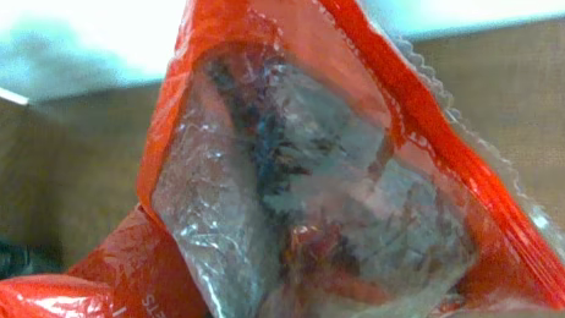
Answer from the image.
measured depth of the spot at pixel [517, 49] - 27 cm.
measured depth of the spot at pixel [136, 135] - 52 cm.
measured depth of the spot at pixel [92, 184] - 55 cm.
